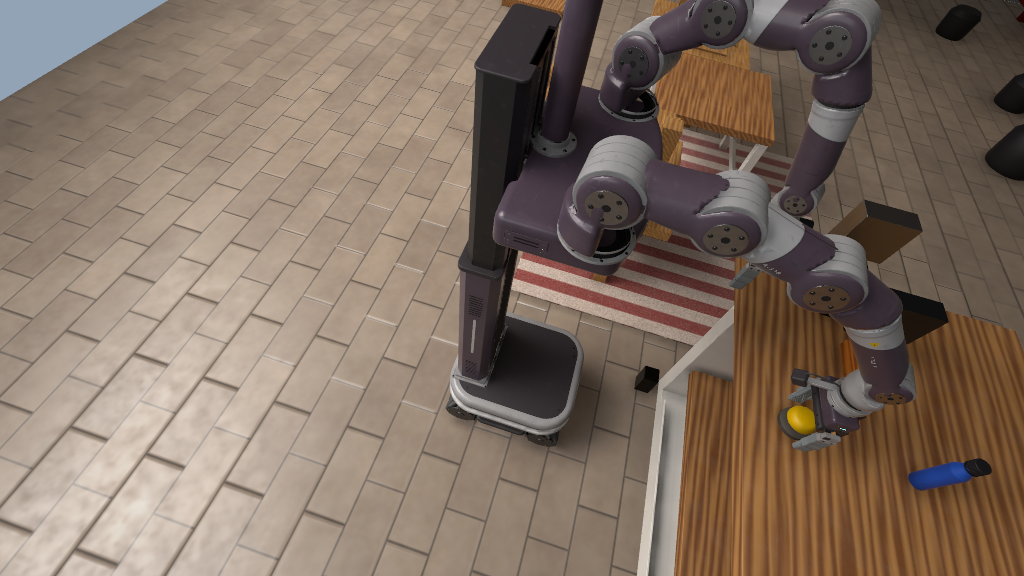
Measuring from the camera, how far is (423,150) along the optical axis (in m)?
2.572

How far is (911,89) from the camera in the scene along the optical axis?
3.568 metres

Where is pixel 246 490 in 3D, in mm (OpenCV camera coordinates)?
(-908, 693, 1538)

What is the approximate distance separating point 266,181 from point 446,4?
7.210ft

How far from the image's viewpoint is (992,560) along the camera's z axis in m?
0.851

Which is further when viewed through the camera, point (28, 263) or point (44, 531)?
point (28, 263)

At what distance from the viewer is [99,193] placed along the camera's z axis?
2.162 metres

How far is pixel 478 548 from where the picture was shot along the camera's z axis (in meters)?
1.517

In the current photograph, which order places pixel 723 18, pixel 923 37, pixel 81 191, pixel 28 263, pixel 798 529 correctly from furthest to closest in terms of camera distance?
1. pixel 923 37
2. pixel 81 191
3. pixel 28 263
4. pixel 798 529
5. pixel 723 18

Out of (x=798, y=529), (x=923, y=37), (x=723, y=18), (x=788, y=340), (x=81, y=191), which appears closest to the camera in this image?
(x=723, y=18)

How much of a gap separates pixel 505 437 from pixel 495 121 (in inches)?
51.88

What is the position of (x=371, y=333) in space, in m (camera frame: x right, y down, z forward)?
(-0.597, 0.193, 1.910)

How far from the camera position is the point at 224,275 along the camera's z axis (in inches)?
78.29

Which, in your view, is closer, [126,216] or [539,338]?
[539,338]

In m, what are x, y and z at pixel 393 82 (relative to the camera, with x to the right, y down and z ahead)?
(-0.763, -1.324, 2.896)

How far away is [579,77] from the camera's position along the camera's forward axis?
0.715 meters

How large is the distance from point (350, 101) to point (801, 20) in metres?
2.632

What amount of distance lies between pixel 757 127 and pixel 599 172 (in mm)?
2043

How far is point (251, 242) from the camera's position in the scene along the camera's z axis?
2.100m

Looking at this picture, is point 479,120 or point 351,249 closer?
point 479,120

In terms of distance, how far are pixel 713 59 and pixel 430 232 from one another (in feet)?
6.295

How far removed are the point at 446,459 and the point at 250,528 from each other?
66.4cm

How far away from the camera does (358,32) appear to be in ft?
10.413
